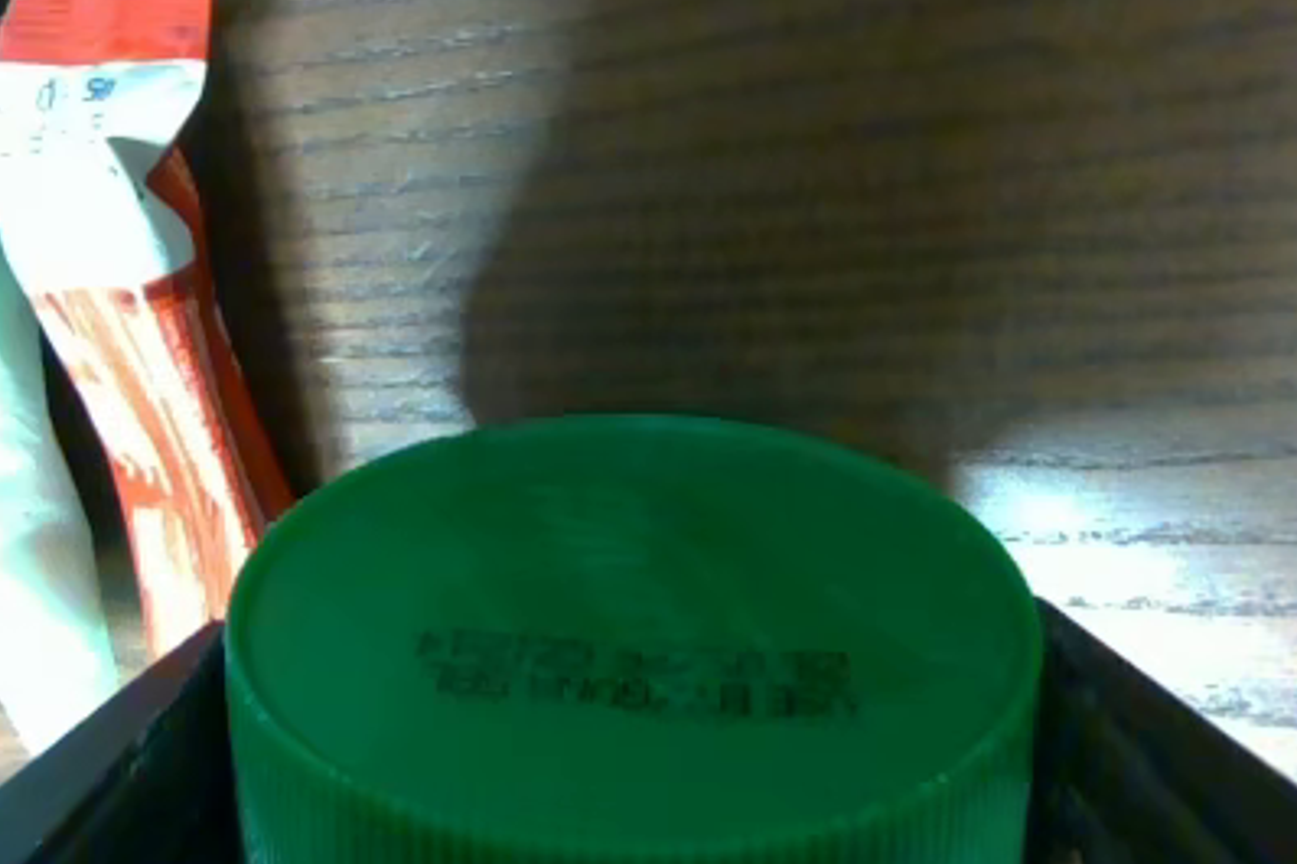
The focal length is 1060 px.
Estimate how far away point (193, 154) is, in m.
0.126
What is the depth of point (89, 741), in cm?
7.1
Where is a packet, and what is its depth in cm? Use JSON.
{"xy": [76, 79], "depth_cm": 10.7}
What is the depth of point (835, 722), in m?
0.071
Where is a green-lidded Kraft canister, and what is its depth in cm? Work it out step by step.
Location: (633, 647)
Endpoints: (229, 665), (1037, 665)
Size in pixels = 1037 - 229 = 808 px
Physical size ≈ 5.8 cm
Distance from the camera = focal length × physical size / size in pixels = 1060 × 5.8 / 808 = 7.6 cm
